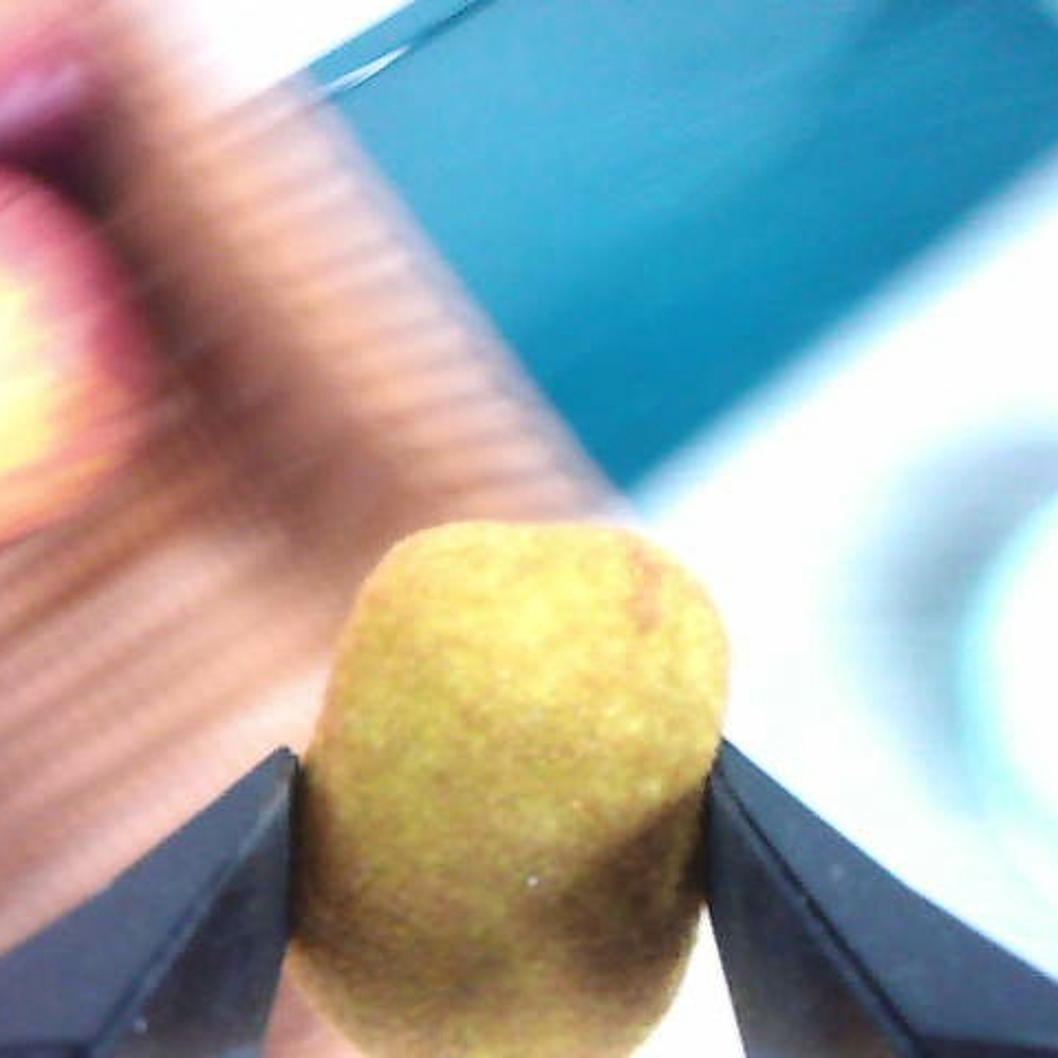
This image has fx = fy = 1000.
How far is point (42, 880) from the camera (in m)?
0.240
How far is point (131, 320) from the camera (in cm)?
24.1
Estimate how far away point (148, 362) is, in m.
0.257
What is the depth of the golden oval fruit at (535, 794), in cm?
11.0
